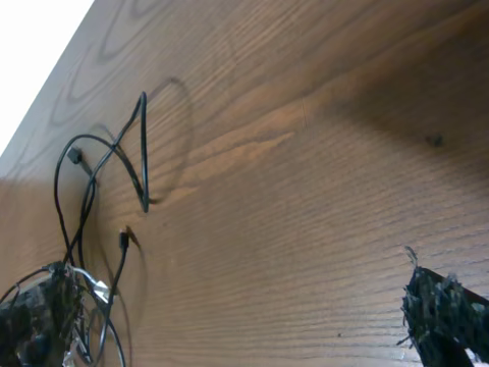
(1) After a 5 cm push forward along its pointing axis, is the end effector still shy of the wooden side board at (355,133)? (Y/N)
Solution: Y.
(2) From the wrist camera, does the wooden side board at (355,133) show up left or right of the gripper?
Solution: right
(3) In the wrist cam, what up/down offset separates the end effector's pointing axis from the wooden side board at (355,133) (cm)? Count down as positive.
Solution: -1.5
